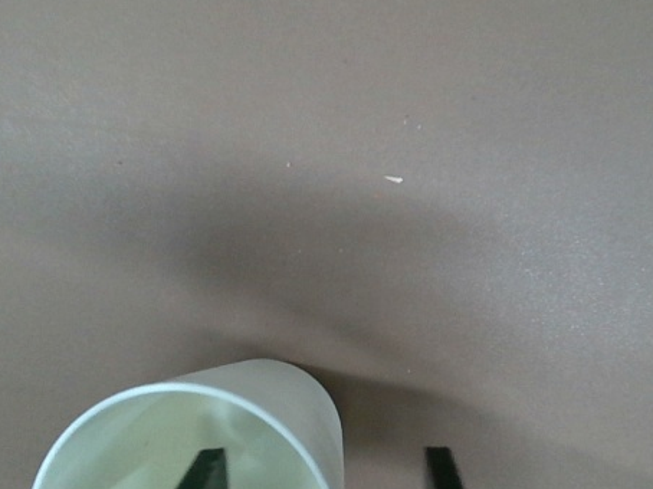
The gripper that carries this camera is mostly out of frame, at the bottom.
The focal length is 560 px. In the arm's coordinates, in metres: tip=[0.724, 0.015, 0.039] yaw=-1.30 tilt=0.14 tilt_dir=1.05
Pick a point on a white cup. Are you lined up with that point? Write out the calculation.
White cup: at (117, 463)
Where the gripper would land: (334, 447)
Offset right in the picture ≈ -0.058 m
Offset up in the picture ≈ 0.005 m (measured parallel to the ground, though from here the point appears below the landing spot)
Picture right, in the arm's axes = (cos(yaw), sin(yaw)) = (cos(-1.30), sin(-1.30)) = (0.267, -0.964)
Picture up, in the arm's axes = (-sin(yaw), cos(yaw)) = (0.964, 0.267)
Move = offset right · picture right + offset up · picture up = -0.058 · (0.267, -0.964) + 0.005 · (0.964, 0.267) = (-0.011, 0.057) m
Target = tip + move = (0.724, 0.015) + (-0.011, 0.057) = (0.713, 0.072) m
Length of the move = √((-0.011)² + 0.057²) = 0.058 m
Lined up (within 0.02 m)? 0.058 ≥ 0.02, so no
